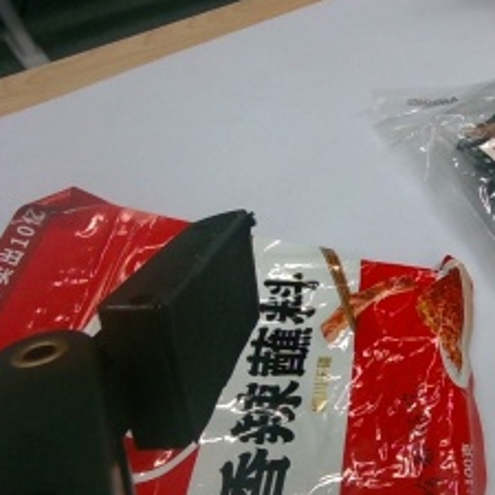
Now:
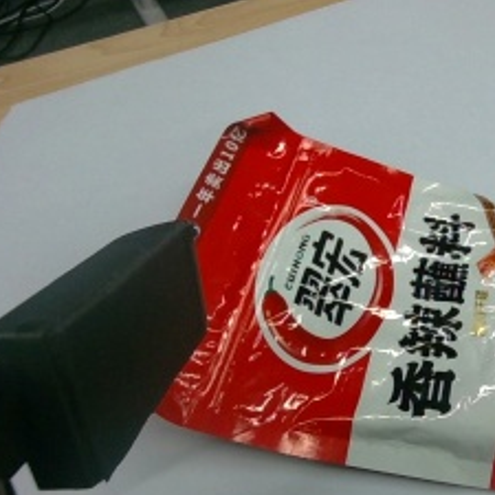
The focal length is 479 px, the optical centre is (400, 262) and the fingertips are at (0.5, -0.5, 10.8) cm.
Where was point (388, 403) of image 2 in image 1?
out of view
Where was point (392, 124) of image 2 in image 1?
[237, 178]
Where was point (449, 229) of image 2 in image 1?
[292, 291]
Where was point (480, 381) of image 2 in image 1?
[318, 466]
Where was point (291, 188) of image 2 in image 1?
[106, 269]
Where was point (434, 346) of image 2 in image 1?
[270, 430]
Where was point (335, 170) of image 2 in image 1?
[160, 241]
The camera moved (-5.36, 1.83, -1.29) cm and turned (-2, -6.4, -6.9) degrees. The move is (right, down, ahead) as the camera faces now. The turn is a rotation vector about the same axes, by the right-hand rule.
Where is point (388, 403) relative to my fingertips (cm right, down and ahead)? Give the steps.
Match in image 1: out of view, so can't triangulate
Estimated depth ≈ 19.8 cm
Right of the camera = (x - centre x) * depth / focal length = (388 - 400) * 19.8 / 479 = -0.5 cm
Down from the camera = (y - centre y) * depth / focal length = (403 - 262) * 19.8 / 479 = 5.8 cm
Offset = (right, down, depth) - fingertips = (-0.5, 5.8, 19.8) - (0.5, -0.5, 10.8) = (-1.0, 6.3, 9.0) cm
Would the fingertips close on that exact spot? no
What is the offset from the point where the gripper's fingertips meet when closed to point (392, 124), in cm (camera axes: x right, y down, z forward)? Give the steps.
Match in image 1: (237, 178)
Lens distortion: small
With the camera's turn undone = (237, 178) rotated by (2, 6.4, 6.9) degrees = (306, 148)
Parallax in x = 306 - 392 = -86 px
Pixels from centre = 306 - 400 = -94 px
Depth = (focal length * move right - pixels from centre * move ahead) / parallax = (479 * (-5.36) - (-94) * (-1.29)) / (-86) = (-2567.44 - 121.26) / (-86) = -2688.7 / (-86) = 31.3 cm
Right of the camera = (x - centre x) * depth / focal length = (392 - 400) * 31.3 / 479 = -0.5 cm
Down from the camera = (y - centre y) * depth / focal length = (124 - 262) * 31.3 / 479 = -9.0 cm
Offset = (right, down, depth) - fingertips = (-0.5, -9.0, 31.3) - (0.5, -0.5, 10.8) = (-1.0, -8.5, 20.5) cm
Would the fingertips close on that exact spot? no
